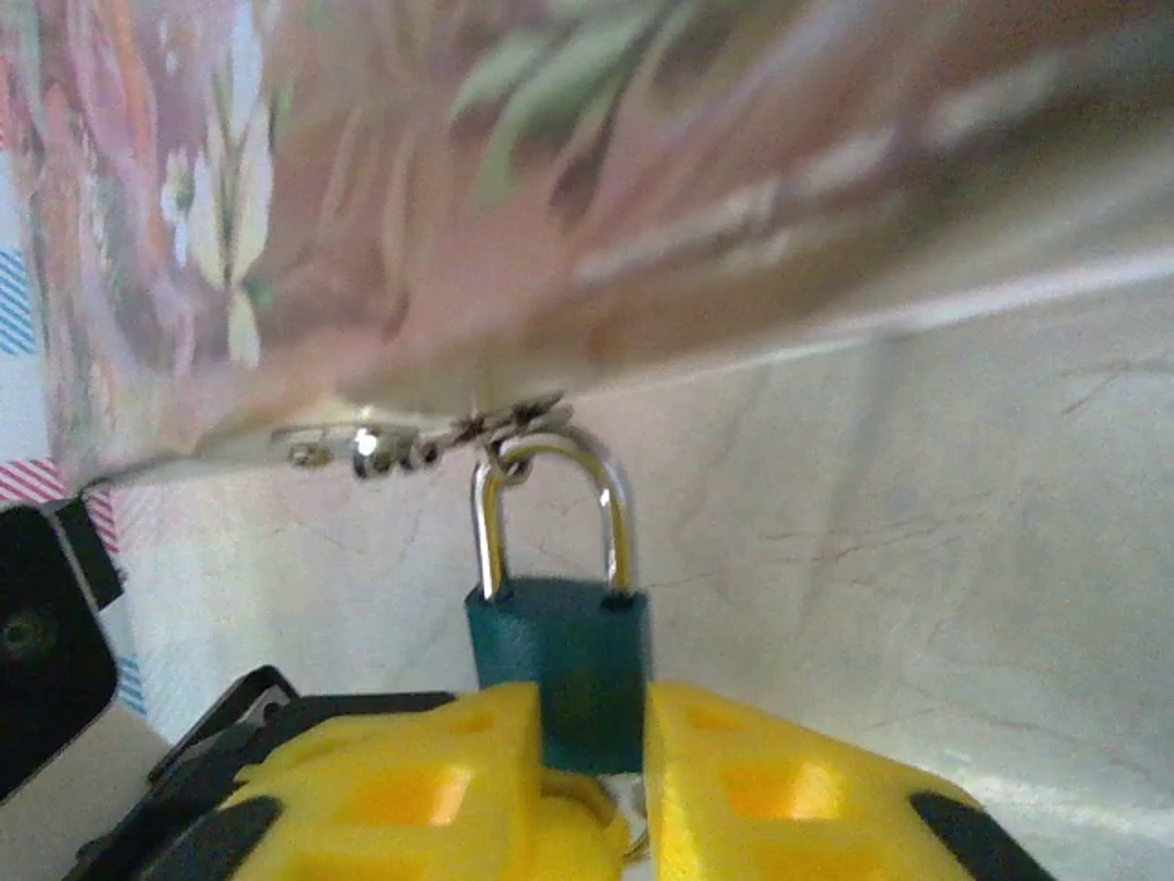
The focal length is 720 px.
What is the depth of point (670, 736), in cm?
7.3
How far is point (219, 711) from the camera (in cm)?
16.4
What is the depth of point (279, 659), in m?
0.321
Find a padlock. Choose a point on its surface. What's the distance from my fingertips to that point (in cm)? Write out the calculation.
Where the fingertips would meet: pixel (590, 715), depth ~ 9.3 cm
Padlock: pixel (564, 634), depth ~ 9.2 cm
Ahead = object depth - fingertip depth = 9.2 - 9.3 = -0.1 cm
Right of the fingertips ~ -0.3 cm
Down from the fingertips ~ -1.1 cm
Total distance = sqrt(ahead**2 + right**2 + down**2) = sqrt((-0.1)**2 + (-0.3)**2 + (-1.1)**2) = 1.1 cm
